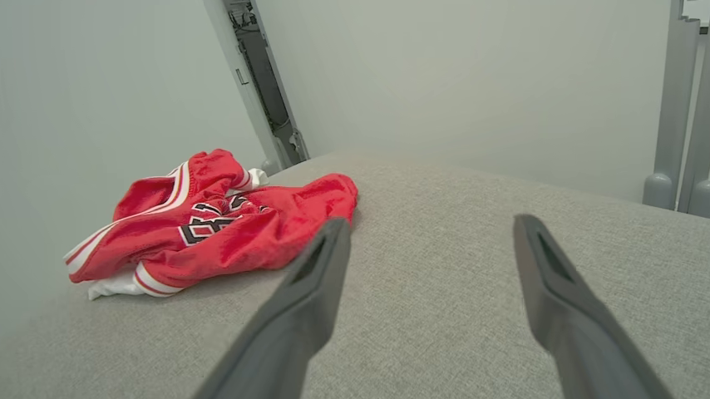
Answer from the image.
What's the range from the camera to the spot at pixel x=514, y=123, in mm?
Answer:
roughly 738 mm
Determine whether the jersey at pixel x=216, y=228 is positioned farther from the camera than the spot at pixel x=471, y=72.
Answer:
no
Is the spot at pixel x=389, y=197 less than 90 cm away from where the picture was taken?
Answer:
yes
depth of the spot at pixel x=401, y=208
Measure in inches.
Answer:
roughly 16.7 in
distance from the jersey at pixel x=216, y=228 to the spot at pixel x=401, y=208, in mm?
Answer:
roughly 177 mm
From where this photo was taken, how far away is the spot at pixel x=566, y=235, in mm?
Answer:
roughly 321 mm
